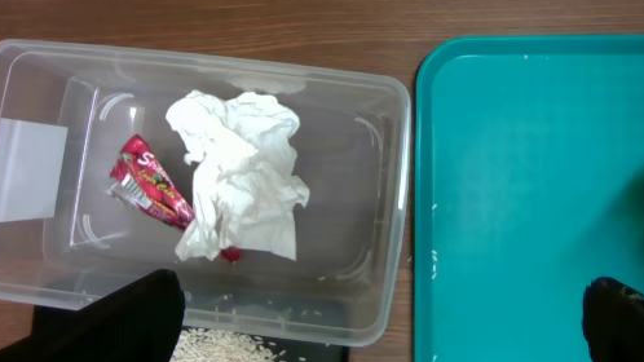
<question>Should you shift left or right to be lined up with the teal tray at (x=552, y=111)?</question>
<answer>Relative to my fingers, the teal tray at (x=552, y=111) is on my right.</answer>
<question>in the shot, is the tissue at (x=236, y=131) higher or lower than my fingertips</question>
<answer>The tissue at (x=236, y=131) is higher in the shot.</answer>
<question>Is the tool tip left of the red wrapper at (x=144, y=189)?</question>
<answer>Nope.</answer>
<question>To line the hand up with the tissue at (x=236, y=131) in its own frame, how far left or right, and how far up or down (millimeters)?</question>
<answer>Aligning the claw with the tissue at (x=236, y=131) in the end effector's frame takes 125 mm to the left and 72 mm down.</answer>
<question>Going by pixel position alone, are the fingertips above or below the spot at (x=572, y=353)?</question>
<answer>In the photo, the fingertips are above the spot at (x=572, y=353).</answer>
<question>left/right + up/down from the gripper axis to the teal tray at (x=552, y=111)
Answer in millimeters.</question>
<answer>To line the gripper up with the teal tray at (x=552, y=111) in its own frame, it should move 154 mm to the right and 71 mm down.</answer>
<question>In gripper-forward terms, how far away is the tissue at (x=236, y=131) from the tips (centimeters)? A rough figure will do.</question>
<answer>Along where the gripper points, the separation between its tips and the tissue at (x=236, y=131) is 25 cm.</answer>
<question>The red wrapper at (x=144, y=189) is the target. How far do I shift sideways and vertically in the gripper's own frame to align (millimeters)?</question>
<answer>The alignment correction needed for the red wrapper at (x=144, y=189) in the gripper frame is 204 mm to the left and 117 mm down.</answer>
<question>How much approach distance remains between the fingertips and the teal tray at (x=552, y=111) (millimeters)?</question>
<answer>Only counting the approach direction, the teal tray at (x=552, y=111) is forward of the fingertip plane by 291 mm.</answer>
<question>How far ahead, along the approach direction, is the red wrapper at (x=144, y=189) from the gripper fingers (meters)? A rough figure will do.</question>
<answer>Moving straight along its axis, the tool tip reaches the level of the red wrapper at (x=144, y=189) after 0.23 m.</answer>
